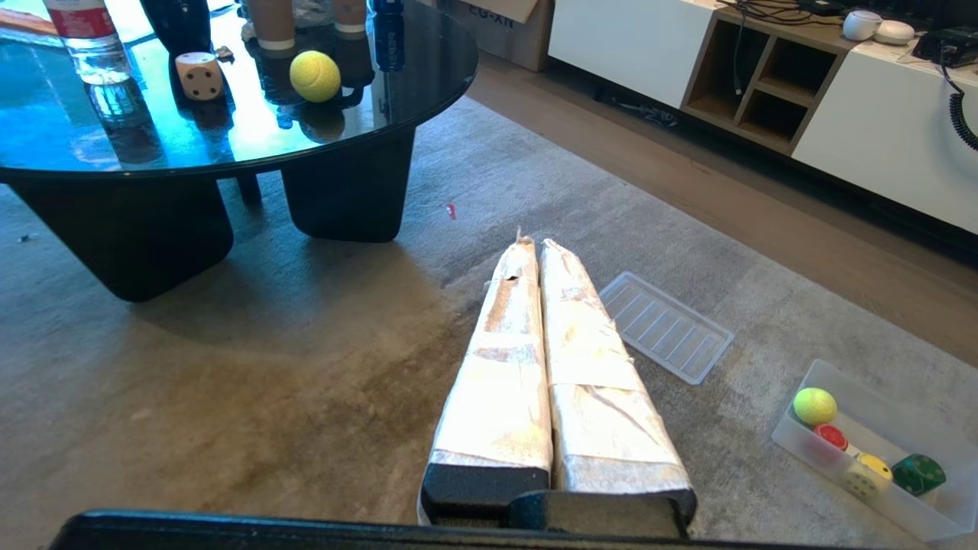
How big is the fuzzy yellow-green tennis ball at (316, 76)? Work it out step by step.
Actual span ≈ 6.5 cm
Endpoints: (289, 76), (340, 76)
Span in pixels = 340 − 289 = 51 px
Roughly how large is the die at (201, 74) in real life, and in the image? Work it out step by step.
Actual span ≈ 5.2 cm
Endpoints: (179, 81), (220, 70)
Span in pixels = √((220 − 179)² + (81 − 70)²) = 42 px
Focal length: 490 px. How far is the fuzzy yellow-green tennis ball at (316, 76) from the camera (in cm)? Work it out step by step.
Depth = focal length × actual span ÷ span in pixels = 490 × 6.5 ÷ 51 = 62.5 cm
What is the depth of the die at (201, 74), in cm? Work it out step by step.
Depth = focal length × actual span ÷ span in pixels = 490 × 5.2 ÷ 42 = 60.7 cm
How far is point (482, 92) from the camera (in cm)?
183.9
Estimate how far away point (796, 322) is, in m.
1.083
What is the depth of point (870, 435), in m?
0.882
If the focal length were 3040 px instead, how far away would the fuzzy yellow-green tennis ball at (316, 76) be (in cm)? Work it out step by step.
Depth = focal length × actual span ÷ span in pixels = 3040 × 6.5 ÷ 51 = 387.5 cm
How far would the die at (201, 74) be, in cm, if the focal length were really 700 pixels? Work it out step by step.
Depth = focal length × actual span ÷ span in pixels = 700 × 5.2 ÷ 42 = 86.7 cm
